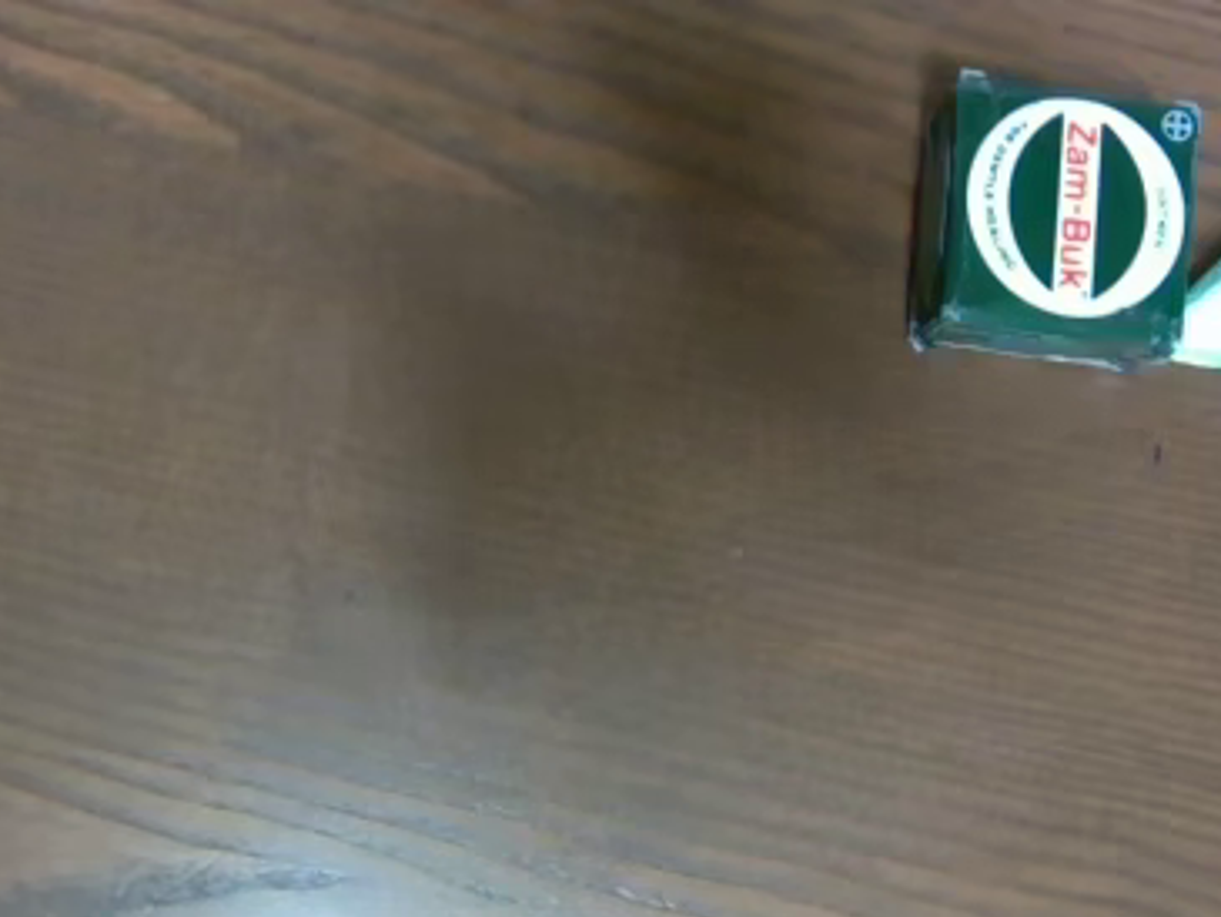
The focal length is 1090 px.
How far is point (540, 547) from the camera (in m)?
0.28
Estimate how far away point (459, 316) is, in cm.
28.6
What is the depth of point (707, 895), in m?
0.28
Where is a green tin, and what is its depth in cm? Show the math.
Position in the image: (1058, 169)
Edge pixels: (922, 206), (1188, 234)
Size in pixels = √((1188 - 922)² + (234 - 206)²) = 267 px
Physical size ≈ 6.4 cm
Depth = focal length × physical size / size in pixels = 1090 × 6.4 / 267 = 26.1 cm
